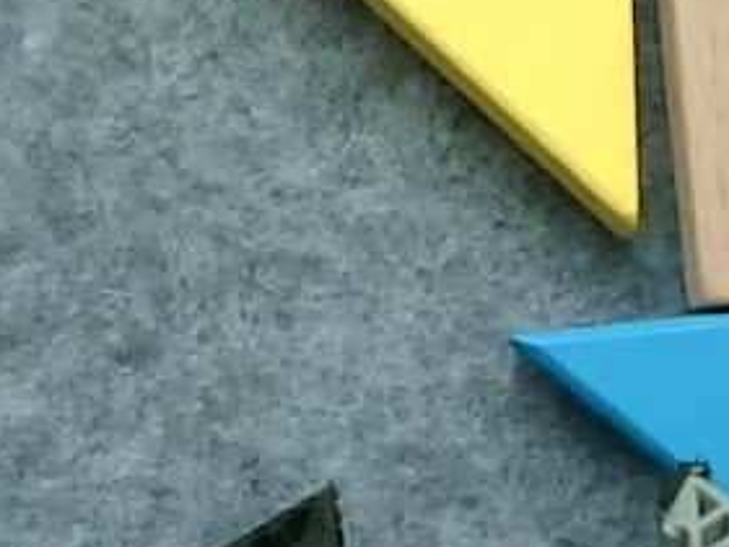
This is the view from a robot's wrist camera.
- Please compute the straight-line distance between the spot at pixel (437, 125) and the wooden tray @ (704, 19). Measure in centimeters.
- I'd say 3.1 centimeters.
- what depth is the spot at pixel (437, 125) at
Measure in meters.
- It's 0.135 meters away.
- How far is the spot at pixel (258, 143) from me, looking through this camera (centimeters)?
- I'd say 13.7 centimeters.
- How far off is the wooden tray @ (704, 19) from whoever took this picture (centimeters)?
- It's roughly 12.5 centimeters from the lens.
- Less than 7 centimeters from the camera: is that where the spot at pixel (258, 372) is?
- No.
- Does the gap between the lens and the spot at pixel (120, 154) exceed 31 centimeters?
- No.
